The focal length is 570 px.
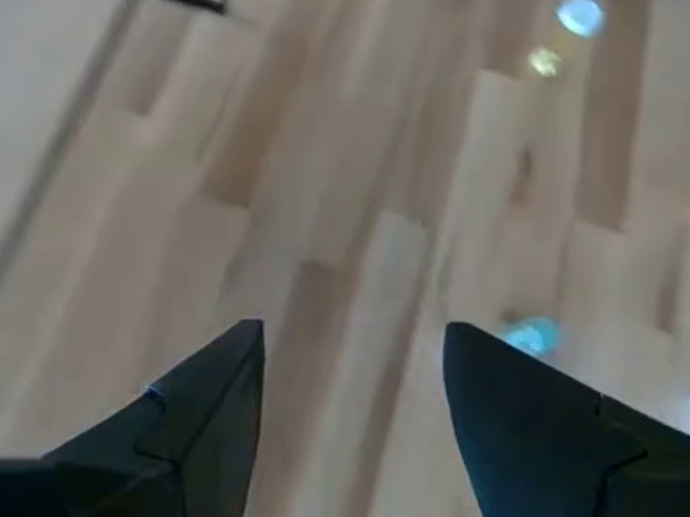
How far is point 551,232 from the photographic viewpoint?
42.5cm

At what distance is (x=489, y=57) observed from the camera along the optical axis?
463 millimetres

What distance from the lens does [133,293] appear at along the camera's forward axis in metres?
0.37

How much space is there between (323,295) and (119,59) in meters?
0.23

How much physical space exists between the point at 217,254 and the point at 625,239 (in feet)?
0.97

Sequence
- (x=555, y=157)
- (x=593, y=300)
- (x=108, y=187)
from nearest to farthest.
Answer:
(x=108, y=187) → (x=593, y=300) → (x=555, y=157)

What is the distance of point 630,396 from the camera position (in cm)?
39.8

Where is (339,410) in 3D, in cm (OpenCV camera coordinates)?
(-0.4, 9.7, 36.8)

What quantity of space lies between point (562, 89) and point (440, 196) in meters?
0.14

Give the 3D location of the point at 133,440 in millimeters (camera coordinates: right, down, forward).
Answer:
(-23, 20, 61)

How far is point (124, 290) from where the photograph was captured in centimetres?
36.7

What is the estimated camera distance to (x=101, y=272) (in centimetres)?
36.8

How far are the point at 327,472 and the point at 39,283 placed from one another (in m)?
0.22

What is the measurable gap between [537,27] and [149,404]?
1.627 feet

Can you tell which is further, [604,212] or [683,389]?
[604,212]

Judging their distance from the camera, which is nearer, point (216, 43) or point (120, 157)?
point (120, 157)

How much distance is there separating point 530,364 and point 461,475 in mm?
309

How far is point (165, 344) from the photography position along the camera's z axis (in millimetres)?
362

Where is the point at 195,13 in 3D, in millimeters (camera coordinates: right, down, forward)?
(-117, -192, 436)

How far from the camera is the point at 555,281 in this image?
1.357ft

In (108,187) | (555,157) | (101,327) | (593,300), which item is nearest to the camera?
(101,327)

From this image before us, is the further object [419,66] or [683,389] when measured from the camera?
[419,66]

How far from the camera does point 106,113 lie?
1.316 ft
